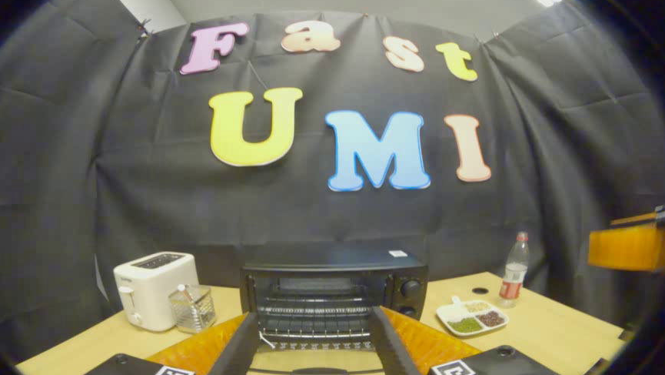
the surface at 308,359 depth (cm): 37.5
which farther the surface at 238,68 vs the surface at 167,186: surface at 238,68
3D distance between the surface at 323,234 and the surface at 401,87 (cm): 74.4
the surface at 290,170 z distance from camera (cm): 82.2
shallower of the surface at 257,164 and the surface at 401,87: surface at 257,164
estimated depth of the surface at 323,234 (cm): 80.3
